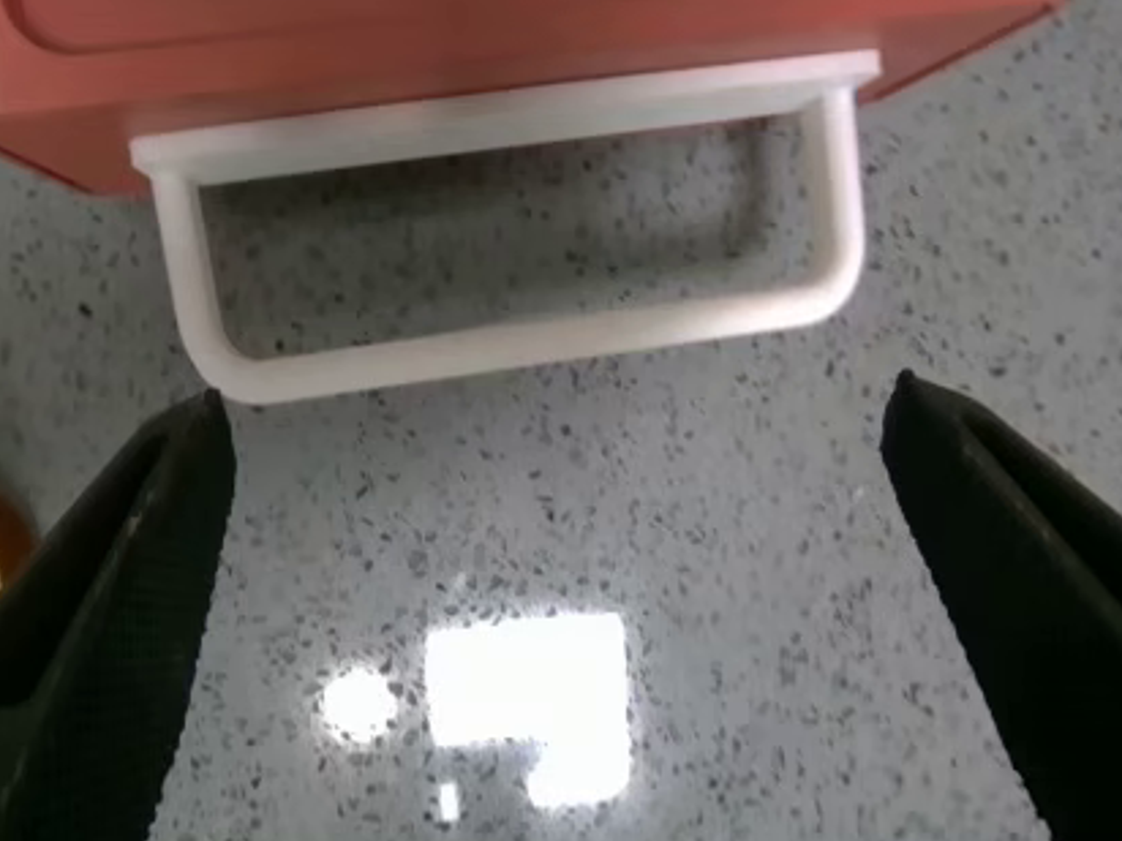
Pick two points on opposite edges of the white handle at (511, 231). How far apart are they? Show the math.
Physical size ≈ 14.7 cm
Opposite edges: (170, 274), (859, 189)
Size in pixels = √((859 - 170)² + (274 - 189)²) = 694 px
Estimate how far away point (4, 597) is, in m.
0.082
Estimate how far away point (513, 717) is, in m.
0.241
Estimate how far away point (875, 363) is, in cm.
24.2
